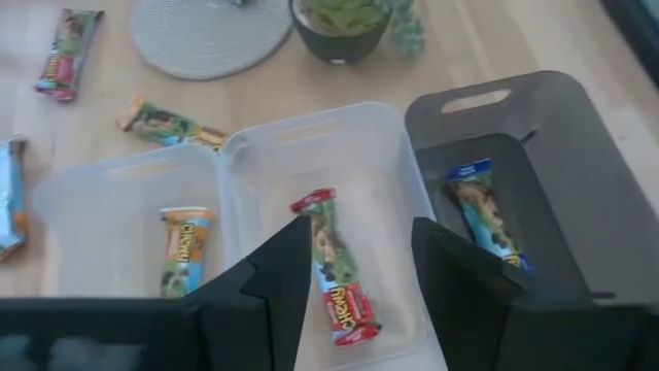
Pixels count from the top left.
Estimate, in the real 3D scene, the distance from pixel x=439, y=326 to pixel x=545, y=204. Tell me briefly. Just about 27.3 centimeters.
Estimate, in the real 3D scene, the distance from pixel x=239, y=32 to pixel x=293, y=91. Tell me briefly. Just about 10.1 centimeters.
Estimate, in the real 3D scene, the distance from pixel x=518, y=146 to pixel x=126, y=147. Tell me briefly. Just about 39.0 centimeters.
